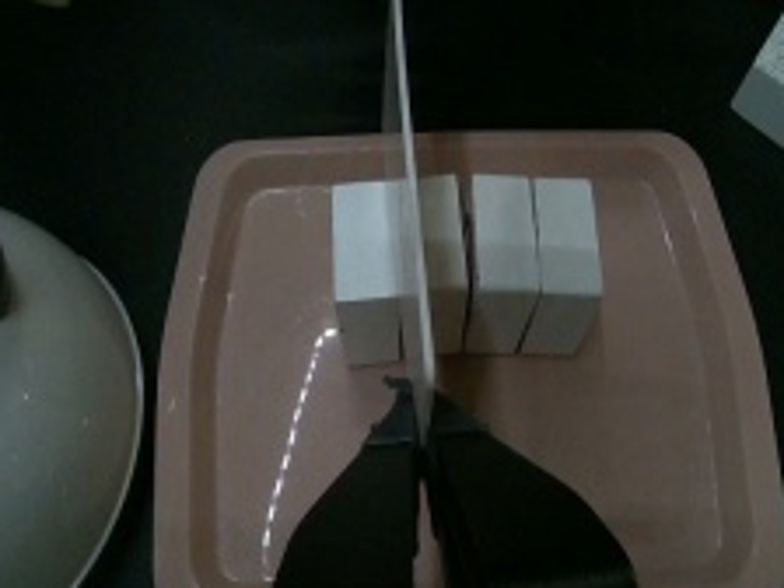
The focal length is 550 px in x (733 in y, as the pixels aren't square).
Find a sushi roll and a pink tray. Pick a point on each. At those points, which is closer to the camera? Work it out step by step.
Sushi roll: at (523, 253), depth ≈ 17.7 cm
Pink tray: at (663, 435), depth ≈ 20.0 cm
Depths: 17.7 < 20.0
Answer: sushi roll
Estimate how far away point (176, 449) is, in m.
0.189
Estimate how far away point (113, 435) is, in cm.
18.1
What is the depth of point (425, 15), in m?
0.257
